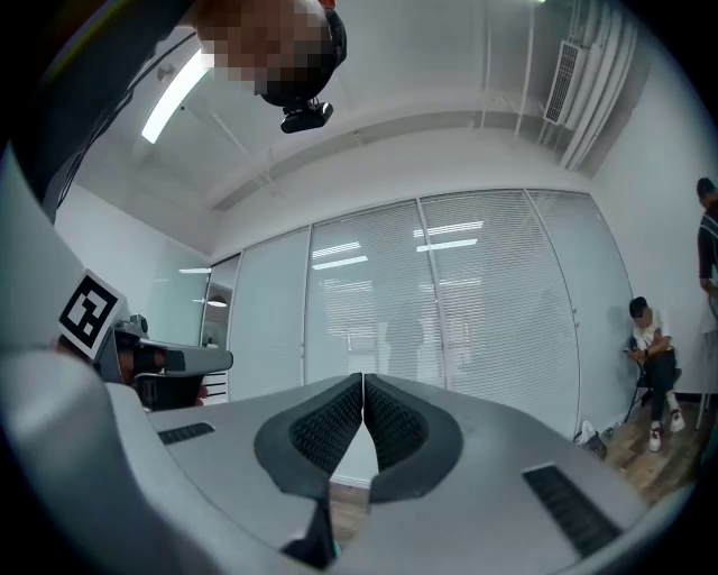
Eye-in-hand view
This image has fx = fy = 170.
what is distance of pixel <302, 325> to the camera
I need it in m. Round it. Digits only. 1.23
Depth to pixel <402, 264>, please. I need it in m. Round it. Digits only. 1.15
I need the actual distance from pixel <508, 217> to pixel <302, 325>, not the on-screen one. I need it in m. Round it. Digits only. 1.78
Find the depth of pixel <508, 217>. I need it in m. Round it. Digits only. 0.98
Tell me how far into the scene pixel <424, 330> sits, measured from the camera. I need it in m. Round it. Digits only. 1.00
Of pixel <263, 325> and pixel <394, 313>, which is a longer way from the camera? pixel <263, 325>
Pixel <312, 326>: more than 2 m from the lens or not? No
